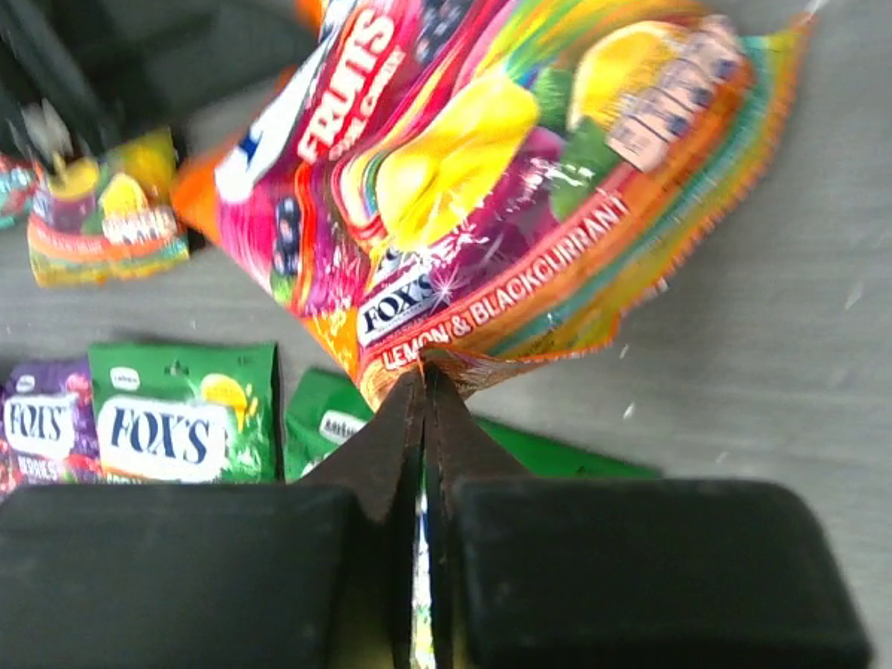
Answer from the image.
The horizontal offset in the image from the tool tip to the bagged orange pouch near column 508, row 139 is 0.8 in to the right.
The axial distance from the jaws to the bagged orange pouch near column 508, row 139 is 1.6 in.
